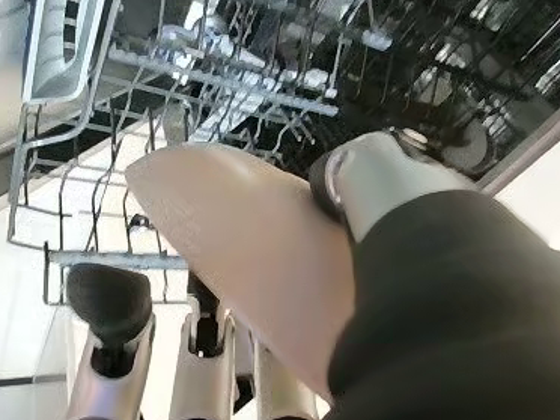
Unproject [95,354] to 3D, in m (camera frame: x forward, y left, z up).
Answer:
(0.099, 0.042, -0.033)

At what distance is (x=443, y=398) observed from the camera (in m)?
0.05

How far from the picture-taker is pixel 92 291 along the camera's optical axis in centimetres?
8.8

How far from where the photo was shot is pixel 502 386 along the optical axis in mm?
49

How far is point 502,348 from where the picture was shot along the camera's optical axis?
5.2cm

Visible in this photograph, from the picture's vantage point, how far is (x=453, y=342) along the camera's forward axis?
5.6 cm

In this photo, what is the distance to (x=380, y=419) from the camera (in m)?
0.05

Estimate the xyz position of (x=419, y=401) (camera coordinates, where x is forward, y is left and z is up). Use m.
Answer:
(0.051, -0.015, -0.021)

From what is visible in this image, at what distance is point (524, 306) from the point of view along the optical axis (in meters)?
0.06

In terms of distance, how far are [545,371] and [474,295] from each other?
0.01 metres

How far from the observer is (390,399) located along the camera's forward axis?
2.09 inches

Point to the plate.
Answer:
[255,267]
